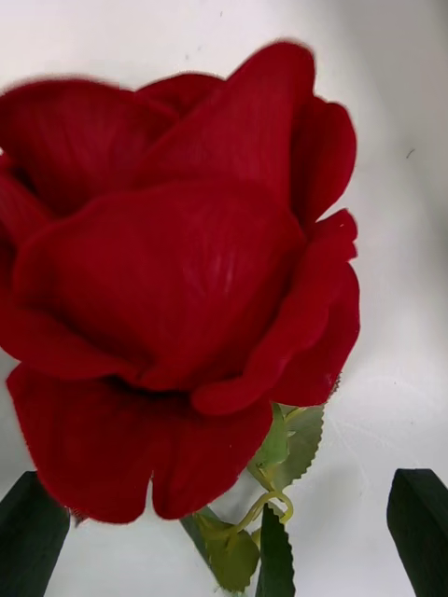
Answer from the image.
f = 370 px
Prompt: What depth would a depth sensor at the camera report for point [394, 329]?
Response: 119 mm

Prompt: How far back from the lens is point [144, 569]?
Response: 135 mm

Prompt: what depth is point [393, 75] at
Response: 105 mm

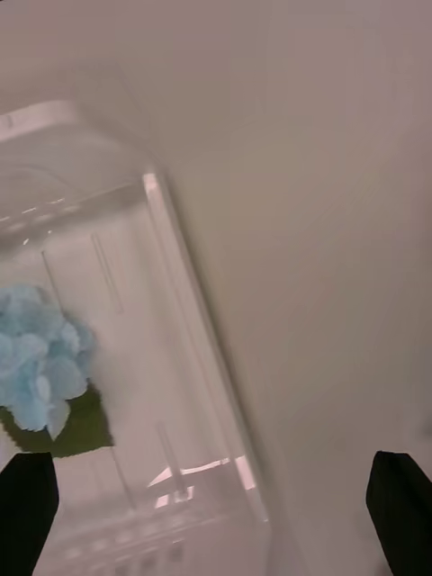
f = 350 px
Prompt: What depth would a depth sensor at the camera report for point [275, 283]?
Response: 328 mm

Prompt: How far back from the lens is the box located at [144, 360]?
Response: 329 mm

Prompt: what depth is point [146, 408] at
Response: 329 mm

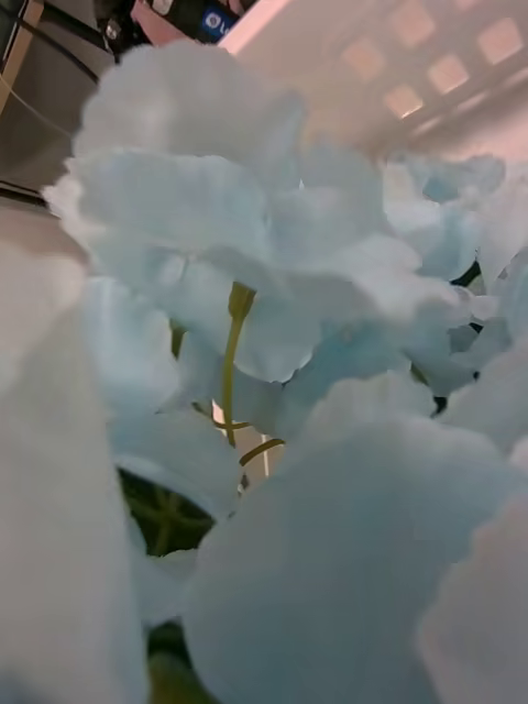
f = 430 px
Prompt: What depth would a depth sensor at the camera report for the latticed white wall located at [440, 66]?
Response: 212 mm

Prompt: How far back from the lens is point [437, 147]?
Response: 248 mm

Prompt: what depth is point [344, 83] at
Response: 222 mm

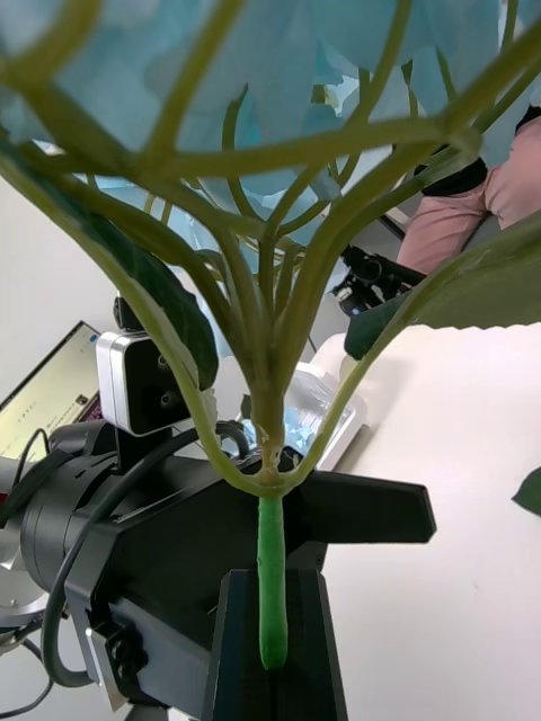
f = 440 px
Prompt: What depth would a depth sensor at the camera report for point [424, 673]?
Response: 375 mm

Prompt: How far back from the lens is point [153, 376]?
Response: 187 mm

Prompt: what depth is point [62, 375] at
Response: 2148 mm

